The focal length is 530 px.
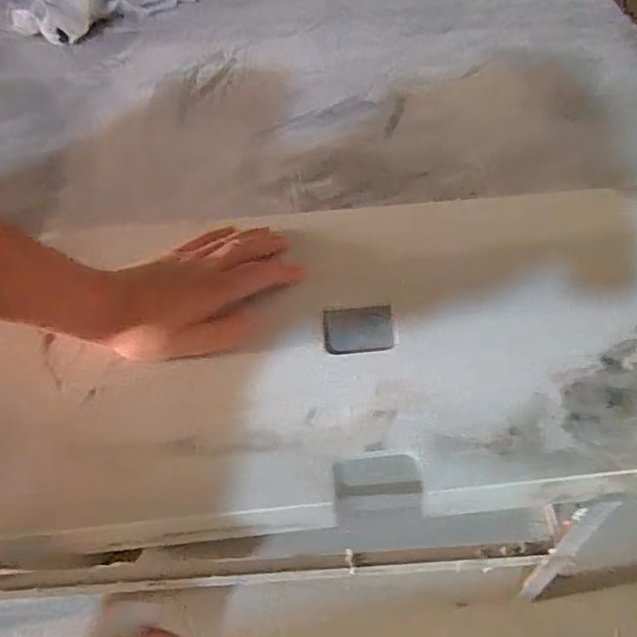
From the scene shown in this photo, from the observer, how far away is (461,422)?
35.5cm

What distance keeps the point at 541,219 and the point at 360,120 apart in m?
0.263

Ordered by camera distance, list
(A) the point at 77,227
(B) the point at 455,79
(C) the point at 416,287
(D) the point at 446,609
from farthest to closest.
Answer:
(D) the point at 446,609 > (B) the point at 455,79 > (A) the point at 77,227 > (C) the point at 416,287

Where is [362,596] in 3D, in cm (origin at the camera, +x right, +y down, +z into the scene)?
(9.0, 55.0, 104.2)

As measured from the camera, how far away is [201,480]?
343mm

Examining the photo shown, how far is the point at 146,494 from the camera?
34.0 centimetres

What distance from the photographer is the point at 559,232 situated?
1.515 feet

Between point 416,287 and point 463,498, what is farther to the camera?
point 416,287

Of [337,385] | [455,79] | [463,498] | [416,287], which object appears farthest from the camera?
[455,79]

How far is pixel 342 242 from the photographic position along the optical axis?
481 millimetres

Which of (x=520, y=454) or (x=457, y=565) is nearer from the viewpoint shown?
(x=520, y=454)

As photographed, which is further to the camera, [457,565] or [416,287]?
[457,565]

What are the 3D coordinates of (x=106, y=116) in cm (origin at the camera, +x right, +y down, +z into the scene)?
(-24.9, -23.9, 66.2)

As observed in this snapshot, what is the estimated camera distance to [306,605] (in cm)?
104.6

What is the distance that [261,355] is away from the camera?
404mm

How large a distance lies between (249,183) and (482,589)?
88.0cm

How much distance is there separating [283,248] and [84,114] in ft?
1.199

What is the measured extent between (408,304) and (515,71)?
0.427m

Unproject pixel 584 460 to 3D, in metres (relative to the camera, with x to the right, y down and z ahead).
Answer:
(0.171, 0.090, 0.327)

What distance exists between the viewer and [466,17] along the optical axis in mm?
816

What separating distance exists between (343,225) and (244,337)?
0.155 metres

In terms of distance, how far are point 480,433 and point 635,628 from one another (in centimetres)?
91.7

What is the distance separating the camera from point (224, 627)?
1031 millimetres
